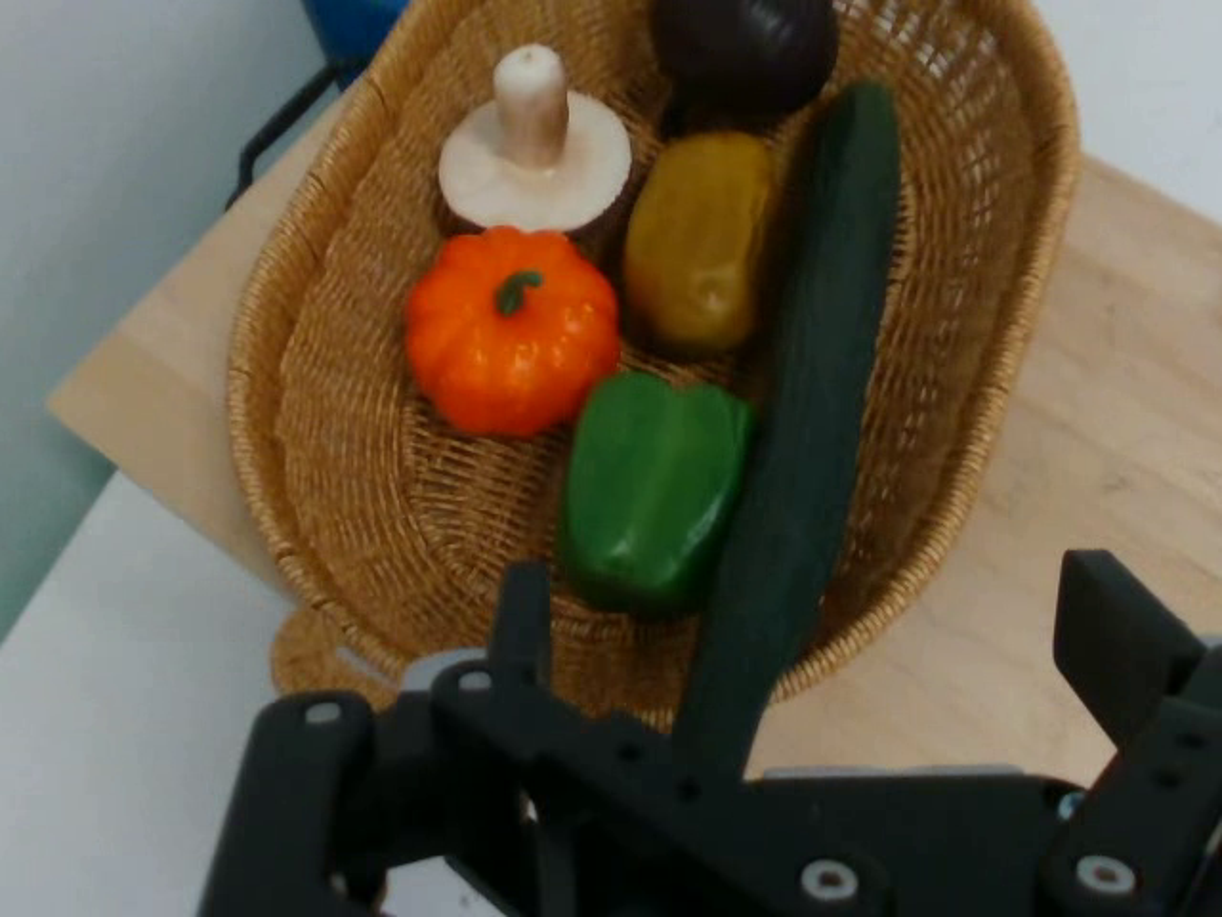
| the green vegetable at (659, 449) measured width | 5 centimetres |
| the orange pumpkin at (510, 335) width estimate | 8 centimetres |
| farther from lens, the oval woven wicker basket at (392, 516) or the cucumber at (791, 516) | the oval woven wicker basket |
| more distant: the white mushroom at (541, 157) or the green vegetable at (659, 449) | the white mushroom |
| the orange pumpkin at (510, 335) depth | 42 centimetres |
